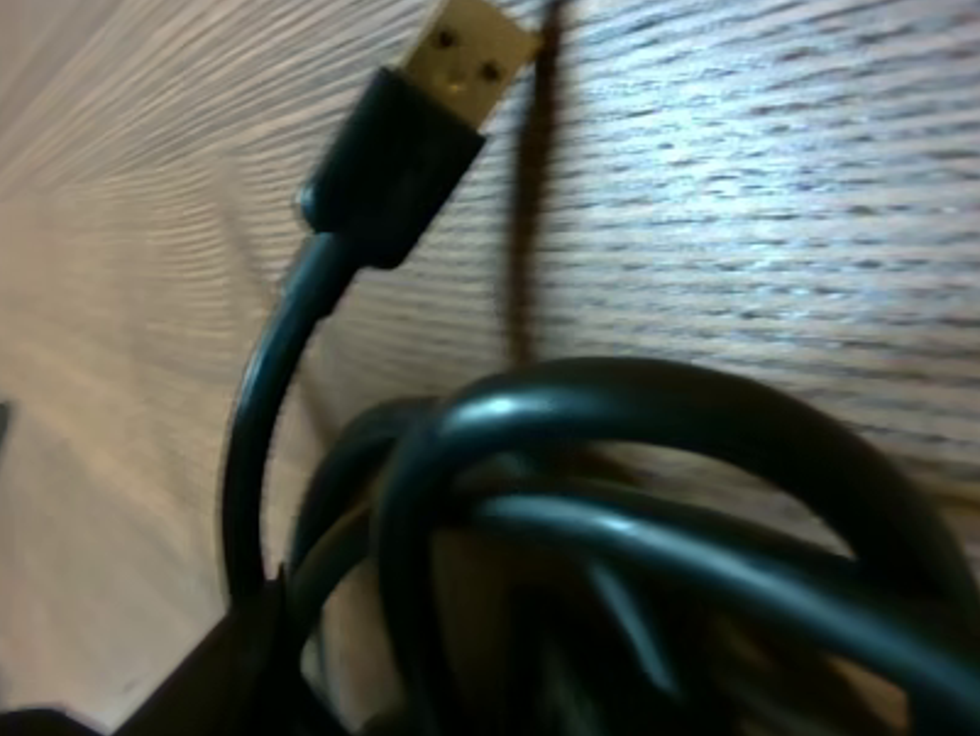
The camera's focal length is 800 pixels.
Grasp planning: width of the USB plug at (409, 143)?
1.4 centimeters
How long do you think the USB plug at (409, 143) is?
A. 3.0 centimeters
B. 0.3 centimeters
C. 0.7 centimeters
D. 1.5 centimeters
A
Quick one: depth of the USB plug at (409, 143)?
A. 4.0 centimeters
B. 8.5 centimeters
B
